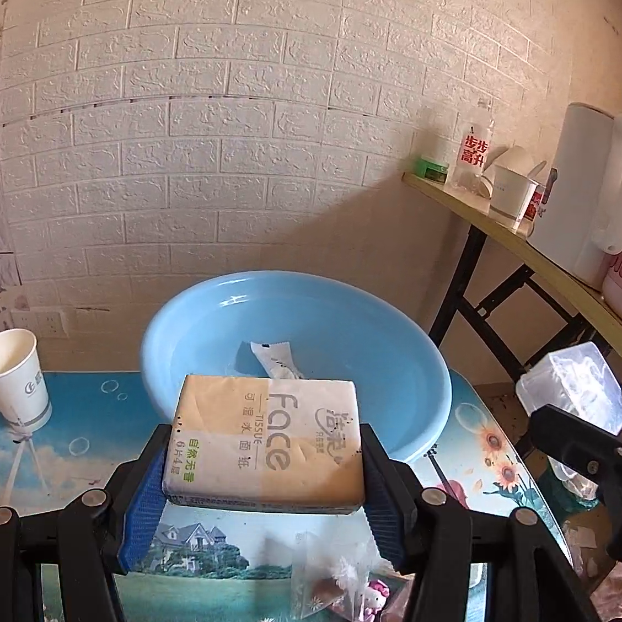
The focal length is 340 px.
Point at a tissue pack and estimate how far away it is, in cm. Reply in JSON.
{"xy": [251, 443], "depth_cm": 10.1}
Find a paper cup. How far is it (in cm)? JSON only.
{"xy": [30, 408], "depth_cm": 25.9}
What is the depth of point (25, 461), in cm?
24.5
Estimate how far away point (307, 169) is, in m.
0.611
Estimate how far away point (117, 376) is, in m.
0.349
